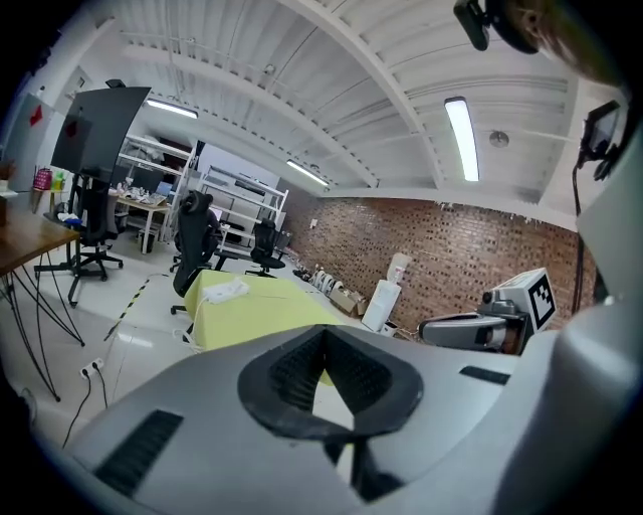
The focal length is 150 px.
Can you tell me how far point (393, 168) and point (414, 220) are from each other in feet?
3.715

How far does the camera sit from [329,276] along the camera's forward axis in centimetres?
343.4

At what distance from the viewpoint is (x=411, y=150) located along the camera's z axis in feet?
6.348

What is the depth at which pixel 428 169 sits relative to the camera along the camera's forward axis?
2.164 metres

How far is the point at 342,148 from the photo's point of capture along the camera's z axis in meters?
2.478

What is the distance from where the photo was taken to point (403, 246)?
2.503 metres

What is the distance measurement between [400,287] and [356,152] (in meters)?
2.597

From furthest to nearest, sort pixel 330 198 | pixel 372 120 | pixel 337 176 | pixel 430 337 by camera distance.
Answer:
pixel 330 198 > pixel 337 176 > pixel 372 120 > pixel 430 337

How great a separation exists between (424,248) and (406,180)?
153.9 centimetres

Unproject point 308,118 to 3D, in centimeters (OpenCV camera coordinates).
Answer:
(-21.9, -217.3, 197.2)

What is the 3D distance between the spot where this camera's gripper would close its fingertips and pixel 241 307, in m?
0.574

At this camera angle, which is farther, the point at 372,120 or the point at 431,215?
the point at 431,215

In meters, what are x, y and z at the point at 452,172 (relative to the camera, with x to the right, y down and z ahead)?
(2.124, -1.312, 1.855)

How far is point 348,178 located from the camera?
12.759ft

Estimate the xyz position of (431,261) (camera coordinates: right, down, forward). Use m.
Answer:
(1.717, 0.131, 2.094)

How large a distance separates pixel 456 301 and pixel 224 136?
5518 mm

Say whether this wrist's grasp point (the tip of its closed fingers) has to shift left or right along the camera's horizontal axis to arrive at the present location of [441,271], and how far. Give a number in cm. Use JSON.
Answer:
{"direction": "right", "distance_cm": 179.0}

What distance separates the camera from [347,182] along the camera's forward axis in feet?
13.367

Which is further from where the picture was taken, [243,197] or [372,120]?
[243,197]

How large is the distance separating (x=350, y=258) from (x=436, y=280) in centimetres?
180.6

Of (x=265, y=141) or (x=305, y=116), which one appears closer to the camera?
(x=305, y=116)

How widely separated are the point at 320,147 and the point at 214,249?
280.9cm

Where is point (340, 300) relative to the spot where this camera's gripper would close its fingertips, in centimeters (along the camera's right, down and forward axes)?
(31.6, 82.4, 260.7)

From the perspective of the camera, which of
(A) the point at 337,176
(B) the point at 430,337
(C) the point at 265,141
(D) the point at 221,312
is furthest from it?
(A) the point at 337,176

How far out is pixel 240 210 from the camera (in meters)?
4.335

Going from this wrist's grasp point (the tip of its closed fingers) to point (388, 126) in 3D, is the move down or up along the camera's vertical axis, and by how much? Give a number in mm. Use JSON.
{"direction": "up", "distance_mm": 1825}

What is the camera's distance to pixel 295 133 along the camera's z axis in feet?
8.262
